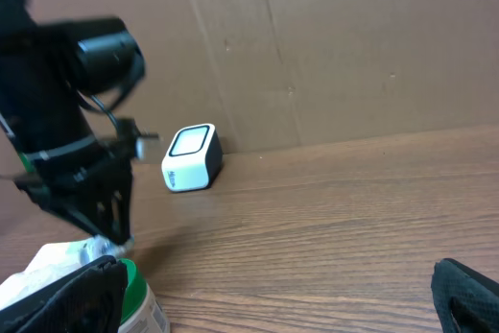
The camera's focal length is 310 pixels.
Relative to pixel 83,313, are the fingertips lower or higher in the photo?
higher
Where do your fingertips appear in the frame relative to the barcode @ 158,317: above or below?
above
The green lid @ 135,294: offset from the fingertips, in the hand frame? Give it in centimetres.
left 12.8, down 14.2 and forward 11.8
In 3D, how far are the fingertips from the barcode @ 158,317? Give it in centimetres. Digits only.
25.4
